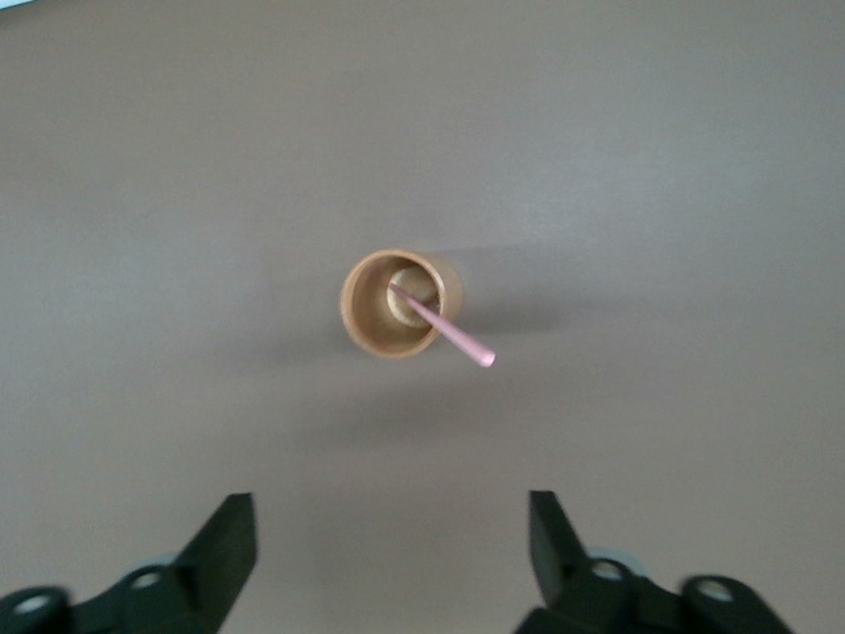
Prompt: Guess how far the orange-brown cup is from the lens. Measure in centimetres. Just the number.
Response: 47.7

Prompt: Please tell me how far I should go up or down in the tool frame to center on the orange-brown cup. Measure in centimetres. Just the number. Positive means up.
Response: 2.2

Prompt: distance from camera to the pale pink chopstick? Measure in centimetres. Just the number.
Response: 32.1

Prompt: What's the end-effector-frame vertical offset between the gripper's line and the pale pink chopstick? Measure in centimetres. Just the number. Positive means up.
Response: 2.2

